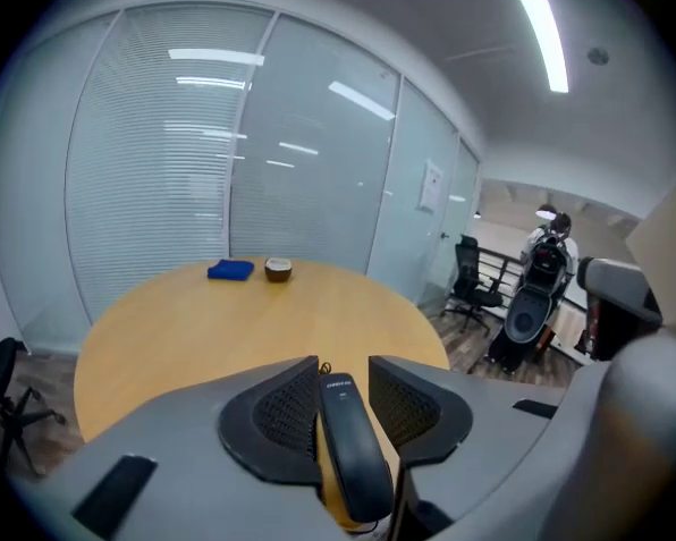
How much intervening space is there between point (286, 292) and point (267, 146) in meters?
0.798

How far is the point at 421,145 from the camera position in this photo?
1.255 metres

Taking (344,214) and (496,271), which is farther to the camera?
(496,271)

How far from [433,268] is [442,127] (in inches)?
63.76

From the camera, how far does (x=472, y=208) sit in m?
2.076

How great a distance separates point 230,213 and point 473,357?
226.4cm

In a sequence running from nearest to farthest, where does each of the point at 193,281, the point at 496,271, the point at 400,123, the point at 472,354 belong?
the point at 193,281
the point at 400,123
the point at 472,354
the point at 496,271

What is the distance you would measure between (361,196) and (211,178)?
936mm

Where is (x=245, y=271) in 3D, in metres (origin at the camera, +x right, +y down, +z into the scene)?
(-0.344, 0.003, 0.593)

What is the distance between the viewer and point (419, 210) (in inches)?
59.64

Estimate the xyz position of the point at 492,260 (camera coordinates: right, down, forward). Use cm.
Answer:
(245.5, -17.2, 217.6)

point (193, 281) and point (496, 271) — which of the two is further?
point (496, 271)

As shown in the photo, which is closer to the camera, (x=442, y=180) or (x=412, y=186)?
(x=412, y=186)

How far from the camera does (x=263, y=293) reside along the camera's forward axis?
51.6cm

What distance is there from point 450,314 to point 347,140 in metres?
2.372

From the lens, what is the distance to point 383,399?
90 millimetres

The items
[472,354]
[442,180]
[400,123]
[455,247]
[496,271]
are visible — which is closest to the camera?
[400,123]

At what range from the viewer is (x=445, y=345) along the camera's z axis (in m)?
1.466

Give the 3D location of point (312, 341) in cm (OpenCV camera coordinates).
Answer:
(-5.6, 15.7, 35.6)

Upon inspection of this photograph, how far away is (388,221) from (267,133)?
107.4 centimetres

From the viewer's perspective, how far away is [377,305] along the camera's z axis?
22.06 inches

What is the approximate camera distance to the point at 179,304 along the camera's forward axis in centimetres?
36.2

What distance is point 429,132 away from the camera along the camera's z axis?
1.240 m
